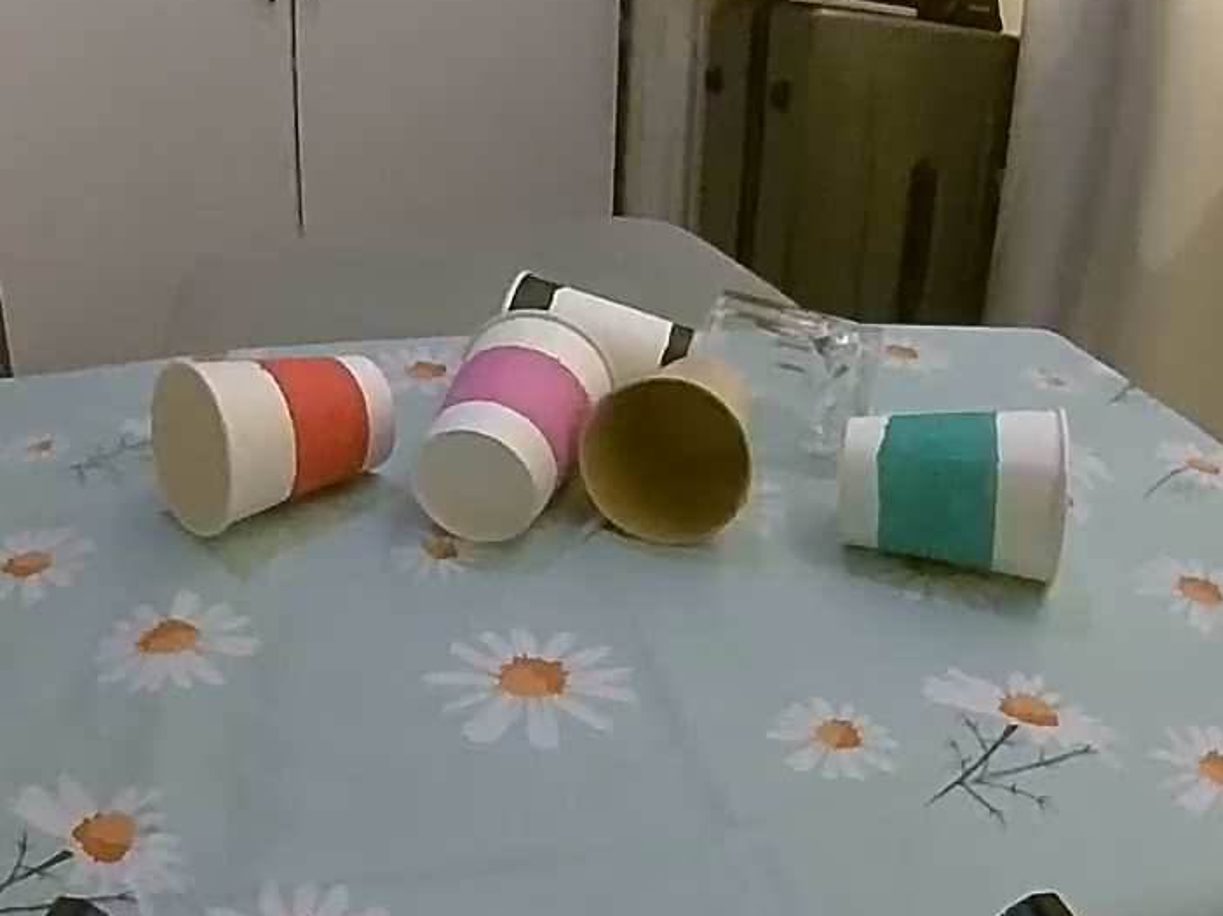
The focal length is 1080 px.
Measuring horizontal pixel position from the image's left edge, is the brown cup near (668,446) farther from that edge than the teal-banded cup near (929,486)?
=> No.
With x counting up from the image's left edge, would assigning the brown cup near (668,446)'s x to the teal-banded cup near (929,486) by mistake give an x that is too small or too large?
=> Too small.
